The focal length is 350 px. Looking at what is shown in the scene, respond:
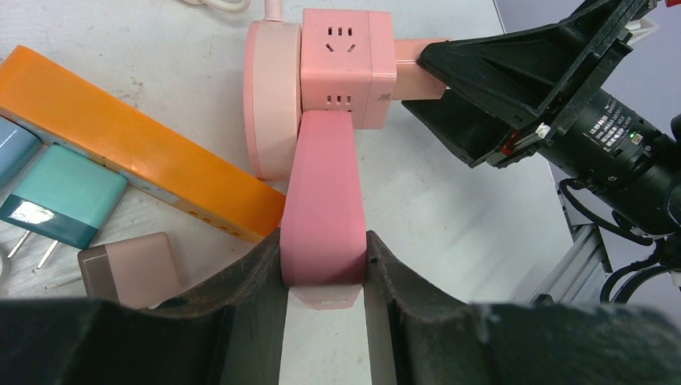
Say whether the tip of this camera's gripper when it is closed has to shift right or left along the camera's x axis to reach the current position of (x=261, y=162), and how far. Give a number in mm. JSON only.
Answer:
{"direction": "left", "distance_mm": 40}

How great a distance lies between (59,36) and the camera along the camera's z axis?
20.7cm

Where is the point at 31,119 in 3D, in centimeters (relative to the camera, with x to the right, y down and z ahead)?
(-14.9, -3.8, 16.7)

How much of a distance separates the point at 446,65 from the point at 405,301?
18.1 cm

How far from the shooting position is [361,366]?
297 mm

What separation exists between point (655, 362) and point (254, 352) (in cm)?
7.9

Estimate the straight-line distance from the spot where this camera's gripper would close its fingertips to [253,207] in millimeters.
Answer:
86

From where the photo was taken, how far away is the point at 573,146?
0.229 m

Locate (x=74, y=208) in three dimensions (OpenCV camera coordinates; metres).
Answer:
(-0.139, 0.006, 0.180)

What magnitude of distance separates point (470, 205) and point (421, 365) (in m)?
0.385

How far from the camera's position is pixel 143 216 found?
220 millimetres

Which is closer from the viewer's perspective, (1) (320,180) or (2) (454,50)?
(1) (320,180)

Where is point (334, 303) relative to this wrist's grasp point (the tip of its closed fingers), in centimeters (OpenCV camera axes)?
(0.3, 3.5, 1.8)

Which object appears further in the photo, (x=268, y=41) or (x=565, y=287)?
(x=565, y=287)

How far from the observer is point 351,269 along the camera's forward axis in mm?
132

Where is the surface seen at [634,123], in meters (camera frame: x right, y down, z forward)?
(0.191, -0.047, 0.222)

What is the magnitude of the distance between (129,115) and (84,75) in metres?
0.056

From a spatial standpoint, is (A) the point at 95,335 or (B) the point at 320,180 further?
(B) the point at 320,180

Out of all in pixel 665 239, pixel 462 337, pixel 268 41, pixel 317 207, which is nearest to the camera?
pixel 462 337

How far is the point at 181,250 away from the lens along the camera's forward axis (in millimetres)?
230

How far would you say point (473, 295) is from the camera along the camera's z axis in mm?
392

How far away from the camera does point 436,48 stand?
0.218 meters

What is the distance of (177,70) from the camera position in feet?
0.798

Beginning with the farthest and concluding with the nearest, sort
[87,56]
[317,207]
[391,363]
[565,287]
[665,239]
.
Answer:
[565,287] → [665,239] → [87,56] → [317,207] → [391,363]

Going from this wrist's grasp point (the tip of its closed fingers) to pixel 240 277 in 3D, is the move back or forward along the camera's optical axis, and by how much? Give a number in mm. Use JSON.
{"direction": "back", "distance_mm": 57}

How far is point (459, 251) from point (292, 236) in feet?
0.991

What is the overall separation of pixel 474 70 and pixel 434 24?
247mm
